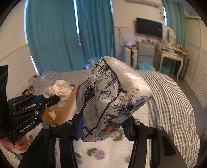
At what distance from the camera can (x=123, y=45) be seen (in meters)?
1.803

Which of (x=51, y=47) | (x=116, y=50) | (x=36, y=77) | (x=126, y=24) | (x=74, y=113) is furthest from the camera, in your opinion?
(x=116, y=50)

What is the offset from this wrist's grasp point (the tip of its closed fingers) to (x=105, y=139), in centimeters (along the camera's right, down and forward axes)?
(0.8, 18.2, 14.6)

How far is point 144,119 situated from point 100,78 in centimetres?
34.6

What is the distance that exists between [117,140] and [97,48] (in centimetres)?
218.7

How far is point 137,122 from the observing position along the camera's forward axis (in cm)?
7.7

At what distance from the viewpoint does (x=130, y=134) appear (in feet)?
0.213

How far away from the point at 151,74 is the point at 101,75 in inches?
24.78

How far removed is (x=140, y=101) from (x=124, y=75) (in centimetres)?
2.8

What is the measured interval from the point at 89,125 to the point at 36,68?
116.4cm

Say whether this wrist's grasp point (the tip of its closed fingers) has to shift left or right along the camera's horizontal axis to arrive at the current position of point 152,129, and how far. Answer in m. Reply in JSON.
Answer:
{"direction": "right", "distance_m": 0.052}

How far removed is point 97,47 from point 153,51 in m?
1.461

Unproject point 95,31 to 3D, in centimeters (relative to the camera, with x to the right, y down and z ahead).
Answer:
(-21.5, -145.9, 173.8)

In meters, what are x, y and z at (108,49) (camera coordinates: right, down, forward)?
(0.152, -1.004, 2.007)

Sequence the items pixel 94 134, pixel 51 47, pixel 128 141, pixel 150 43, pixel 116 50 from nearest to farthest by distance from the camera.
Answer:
1. pixel 94 134
2. pixel 128 141
3. pixel 51 47
4. pixel 150 43
5. pixel 116 50

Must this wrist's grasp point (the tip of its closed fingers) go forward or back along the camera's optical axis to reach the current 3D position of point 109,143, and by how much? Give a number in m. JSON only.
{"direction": "forward", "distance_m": 0.134}

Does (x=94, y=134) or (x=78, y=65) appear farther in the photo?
(x=78, y=65)

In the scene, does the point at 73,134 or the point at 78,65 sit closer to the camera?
the point at 73,134

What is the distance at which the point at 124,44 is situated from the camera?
5.875ft

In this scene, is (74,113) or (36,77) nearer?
(74,113)

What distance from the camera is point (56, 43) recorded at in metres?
1.088

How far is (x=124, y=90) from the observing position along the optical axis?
0.225ft

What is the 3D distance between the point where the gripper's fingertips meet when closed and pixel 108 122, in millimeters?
51

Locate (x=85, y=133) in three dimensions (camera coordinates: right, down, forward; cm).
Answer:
(-2.5, 6.6, 9.8)

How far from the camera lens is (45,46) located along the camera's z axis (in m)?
0.884

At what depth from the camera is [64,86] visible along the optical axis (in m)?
0.159

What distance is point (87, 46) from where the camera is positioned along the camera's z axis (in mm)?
2011
